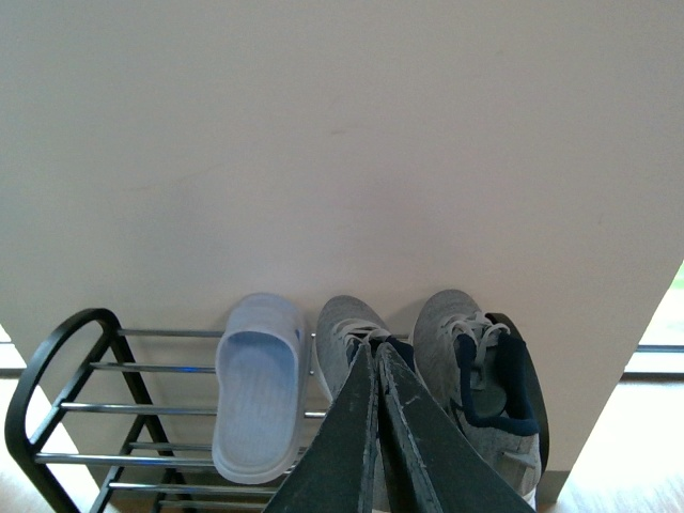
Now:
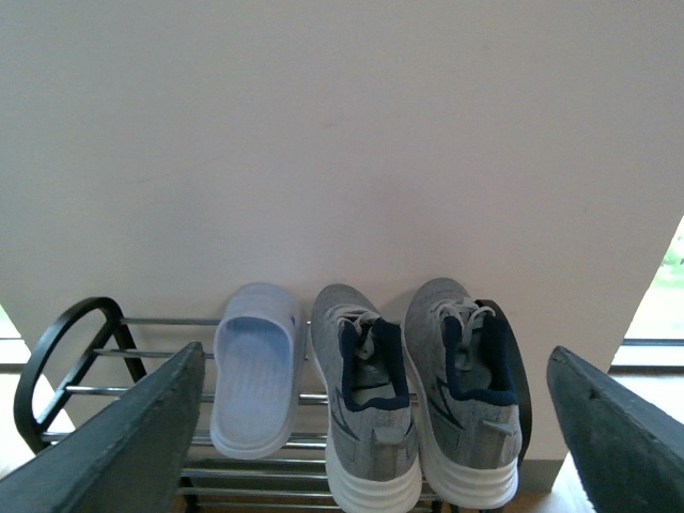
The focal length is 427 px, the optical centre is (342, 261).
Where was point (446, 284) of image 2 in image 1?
[455, 297]
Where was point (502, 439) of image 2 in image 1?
[523, 470]
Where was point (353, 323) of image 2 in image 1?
[362, 340]
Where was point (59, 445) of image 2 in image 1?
on the gripper
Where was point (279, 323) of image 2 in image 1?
[283, 337]
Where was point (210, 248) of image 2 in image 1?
[211, 258]
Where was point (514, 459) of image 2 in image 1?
[533, 488]
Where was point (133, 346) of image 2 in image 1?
[131, 360]
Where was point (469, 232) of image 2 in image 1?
[480, 243]
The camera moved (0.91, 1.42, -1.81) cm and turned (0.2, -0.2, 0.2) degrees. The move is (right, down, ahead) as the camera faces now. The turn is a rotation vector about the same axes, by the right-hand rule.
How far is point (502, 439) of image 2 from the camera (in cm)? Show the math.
Same point in image 1: (523, 470)
Lens distortion: small
Corrected for the turn = (523, 470) rotated by (-0.2, 0.2, -0.2) degrees = (526, 472)
Shift in y = 472 - 439 = 33 px
Pixels from centre = 472 - 261 = 211 px
Depth = (focal length × move down - pixels from centre × move ahead) / shift = (427 × 1.42 - 211 × (-1.81)) / 33 = (606.34 - (-381.91)) / 33 = 988.25 / 33 = 29.9 cm
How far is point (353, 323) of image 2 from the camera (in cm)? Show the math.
Same point in image 1: (362, 340)
Lens distortion: small
Corrected for the turn = (362, 340) rotated by (-0.2, 0.2, -0.2) degrees = (364, 341)
Shift in y = 341 - 323 = 18 px
Pixels from centre = 341 - 261 = 80 px
Depth = (focal length × move down - pixels from centre × move ahead) / shift = (427 × 1.42 - 80 × (-1.81)) / 18 = (606.34 - (-144.8)) / 18 = 751.14 / 18 = 41.7 cm
